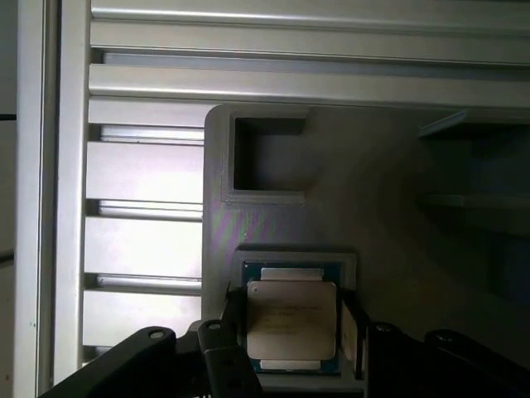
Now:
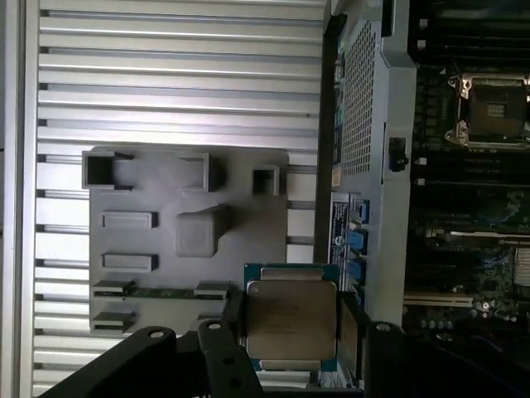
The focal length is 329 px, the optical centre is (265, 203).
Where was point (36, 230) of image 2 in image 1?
[85, 287]
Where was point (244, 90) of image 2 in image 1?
out of view
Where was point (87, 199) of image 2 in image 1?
[194, 220]
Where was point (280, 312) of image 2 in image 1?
moved
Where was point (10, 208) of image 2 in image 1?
[29, 240]
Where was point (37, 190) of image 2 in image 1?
[87, 201]
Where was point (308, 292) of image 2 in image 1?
moved
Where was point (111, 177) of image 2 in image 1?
[254, 174]
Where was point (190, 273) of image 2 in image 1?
hidden
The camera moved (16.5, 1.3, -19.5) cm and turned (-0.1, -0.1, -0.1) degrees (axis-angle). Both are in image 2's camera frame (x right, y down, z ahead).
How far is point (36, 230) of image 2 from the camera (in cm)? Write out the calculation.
Match in image 1: (85, 287)
Lens distortion: small
Corrected for the turn = (85, 287) rotated by (0.1, 0.1, 0.1) degrees = (86, 286)
Disparity in y = 286 - 230 = 56 px
Pixels from centre = 286 - 203 = 83 px
Depth = (focal length × move down - pixels from centre × move ahead) / disparity = (329 × 1.3 - 83 × (-19.5)) / 56 = (427.7 - (-1618.5)) / 56 = 2046.2 / 56 = 36.5 cm
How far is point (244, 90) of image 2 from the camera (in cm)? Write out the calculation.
Match in image 1: out of view, so can't triangulate
Estimated depth ≈ 35.9 cm
